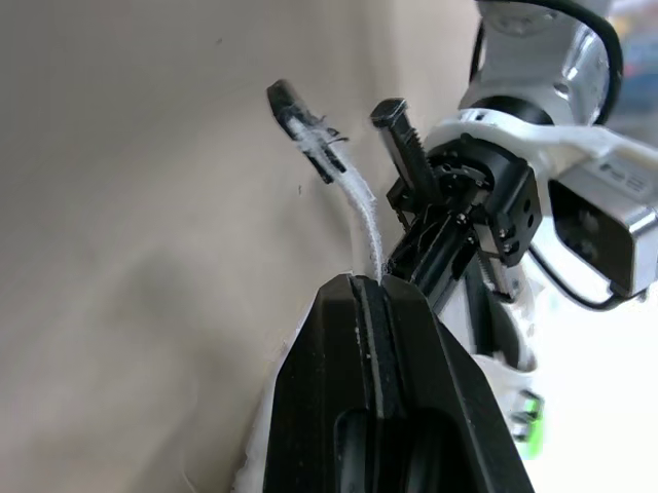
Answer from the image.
**Question:** I'm trying to figure out how much farther back the point at (323, 15) is than the point at (522, 152). Any idea (meters)?
**Answer:** about 0.051 m

**Question:** Distance, the point at (29, 340) to the point at (259, 354) (meters)?
**Answer:** about 0.083 m

**Question:** Range to the point at (209, 311) (meters)?
**Answer:** about 0.138 m

